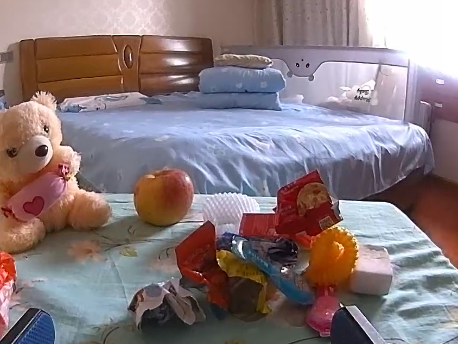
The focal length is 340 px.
1. Pulled directly away from the camera, would the apple lead the way ahead of the orange spiky ball?
yes
2. If the image were flipped left-to-right, on which side of the teddy bear would the apple be, right or left?
left
3. Would nudging the apple rightward in the camera's view give it more room from the white foam block seen at (372, 270)?
no
4. Is it false that the apple is closer to the camera than the white foam block seen at (372, 270)?
yes
5. If something is placed just right of the white foam block seen at (372, 270) in the picture, is it on the side of the white foam block seen at (372, 270) that faces the crumpled grey wrapper?
no
6. Which direction word would mislead someone about where the crumpled grey wrapper is relative to the teddy bear, left or right?
left
